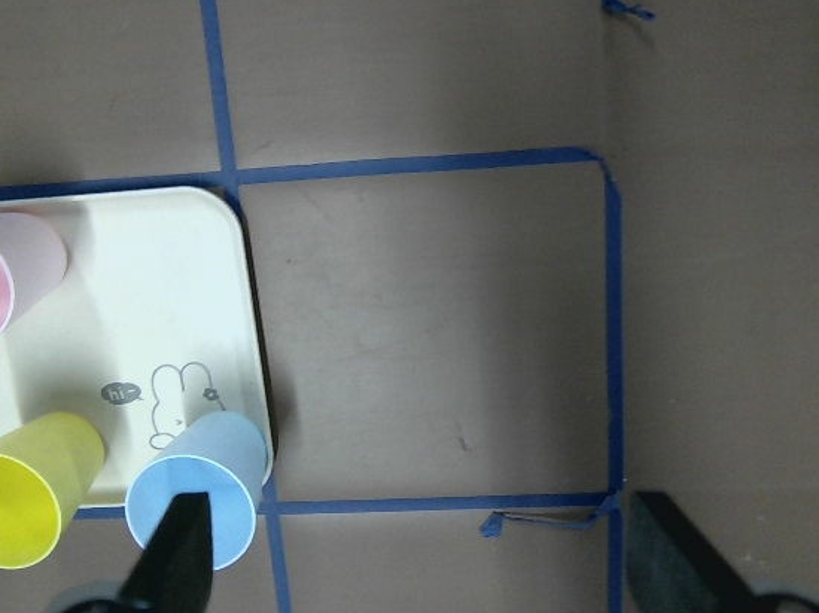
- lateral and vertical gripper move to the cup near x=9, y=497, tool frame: 10 inches left / 5 inches down
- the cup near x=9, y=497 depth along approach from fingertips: 11 inches
